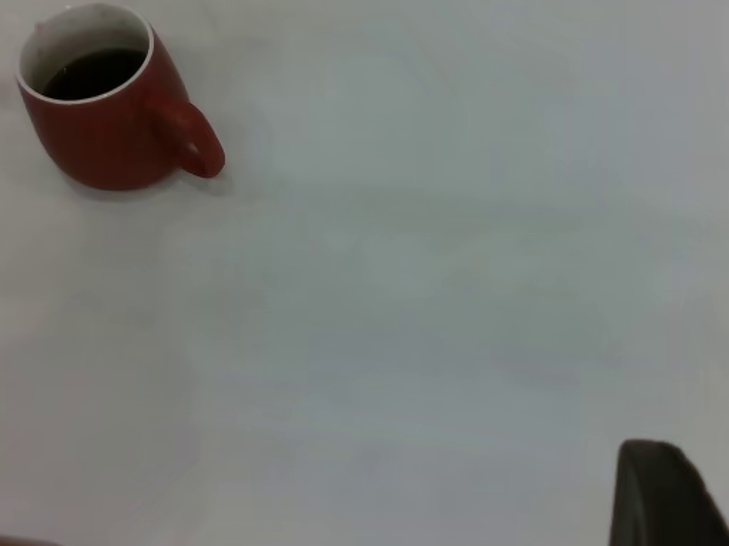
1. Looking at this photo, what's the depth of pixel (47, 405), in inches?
20.3 in from the camera.
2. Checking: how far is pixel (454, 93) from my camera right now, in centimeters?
Looks like 62.0 cm.
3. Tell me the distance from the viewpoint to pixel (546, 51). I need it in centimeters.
It's roughly 63.8 cm from the lens.
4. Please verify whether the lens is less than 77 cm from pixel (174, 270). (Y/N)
Y
